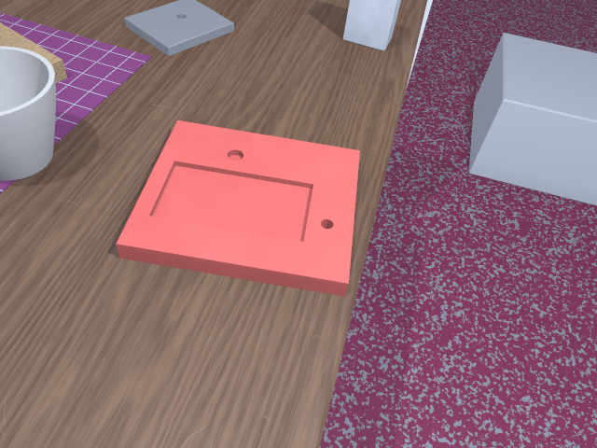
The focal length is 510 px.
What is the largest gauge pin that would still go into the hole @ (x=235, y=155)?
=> 1.1 cm
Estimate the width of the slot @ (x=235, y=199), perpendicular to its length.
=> 5.0 cm
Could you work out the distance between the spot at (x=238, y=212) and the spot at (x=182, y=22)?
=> 24.0 cm
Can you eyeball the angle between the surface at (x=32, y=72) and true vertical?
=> 12 deg
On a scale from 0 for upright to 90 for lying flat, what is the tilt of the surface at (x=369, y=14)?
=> 0 deg
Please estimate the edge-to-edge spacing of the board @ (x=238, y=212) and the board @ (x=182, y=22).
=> 10.7 cm
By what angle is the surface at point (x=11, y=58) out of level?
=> 80 deg
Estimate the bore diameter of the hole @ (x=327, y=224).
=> 0.8 cm
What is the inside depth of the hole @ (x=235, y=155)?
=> 0.4 cm
